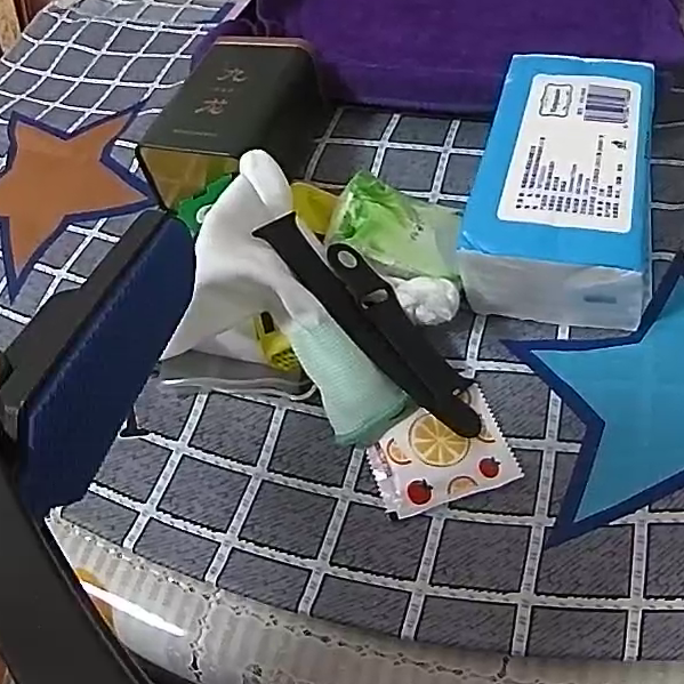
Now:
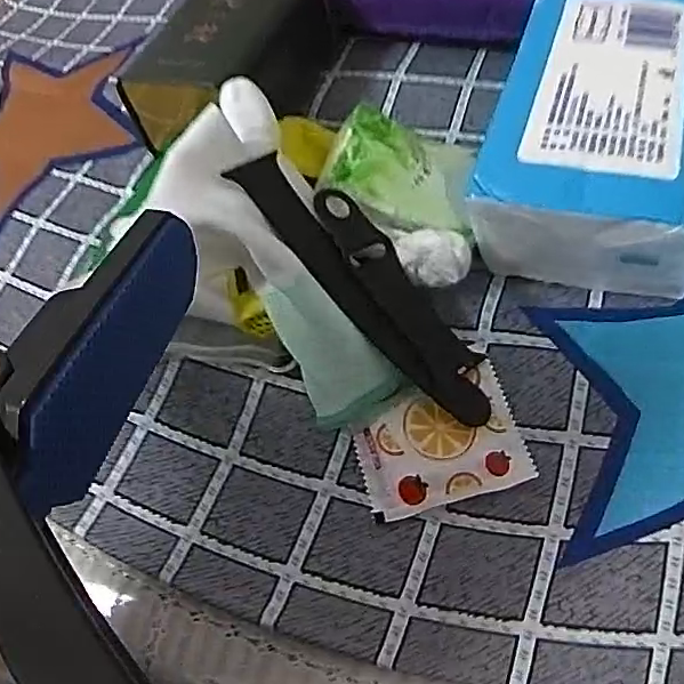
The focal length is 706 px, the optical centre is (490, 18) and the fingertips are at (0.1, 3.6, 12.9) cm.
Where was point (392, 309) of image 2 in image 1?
[396, 344]
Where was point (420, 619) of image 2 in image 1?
[434, 597]
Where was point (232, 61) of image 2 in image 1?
[244, 133]
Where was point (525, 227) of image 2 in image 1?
[506, 274]
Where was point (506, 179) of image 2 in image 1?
[489, 235]
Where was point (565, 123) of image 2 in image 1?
[536, 187]
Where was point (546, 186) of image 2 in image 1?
[523, 240]
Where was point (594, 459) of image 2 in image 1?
[568, 461]
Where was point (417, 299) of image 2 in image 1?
[416, 335]
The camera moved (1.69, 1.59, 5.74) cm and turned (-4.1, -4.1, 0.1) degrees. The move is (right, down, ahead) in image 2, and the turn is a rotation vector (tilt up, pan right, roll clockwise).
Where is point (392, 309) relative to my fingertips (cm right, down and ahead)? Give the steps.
In image 1: (396, 344)
Lens distortion: significant, but it mostly cancels in the depth
Corrected for the turn = (396, 344) rotated by (4.1, 4.1, -0.1) degrees = (450, 283)
Shift in x = 450 - 392 = 58 px
Pixels from centre = 450 - 490 = -40 px
Depth = (focal length · move right - pixels from centre · move ahead) / shift = (706 · 1.69 - (-40) · 5.74) / 58 = (1193.14 - (-229.6)) / 58 = 1422.74 / 58 = 24.5 cm
Right of the camera ≈ -3.7 cm
Down from the camera ≈ 10.8 cm
From the fingertips = (right, down, depth) - fingertips = (-3.7, 10.8, 24.5) - (0.1, 3.6, 12.9) = (-3.8, 7.2, 11.6) cm
Is that point where the fingertips would close? no
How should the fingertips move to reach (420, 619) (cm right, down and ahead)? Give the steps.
In image 1: (434, 597)
Lens distortion: significant, but it mostly cancels in the depth
Corrected for the turn = (434, 597) rotated by (4.1, 4.1, -0.1) degrees = (487, 516)
Shift in y = 516 - 619 = -103 px
Pixels from centre = 516 - 18 = 498 px
Depth = (focal length · move down - pixels from centre · move ahead) / shift = (706 · 1.59 - 498 · 5.74) / (-103) = (1122.54 - 2858.52) / (-103) = -1735.98 / (-103) = 16.9 cm
Right of the camera ≈ -2.3 cm
Down from the camera ≈ 19.9 cm
From the fingertips = (right, down, depth) - fingertips = (-2.3, 19.9, 16.9) - (0.1, 3.6, 12.9) = (-2.4, 16.3, 4.0) cm
Is that point where the fingertips would close? no
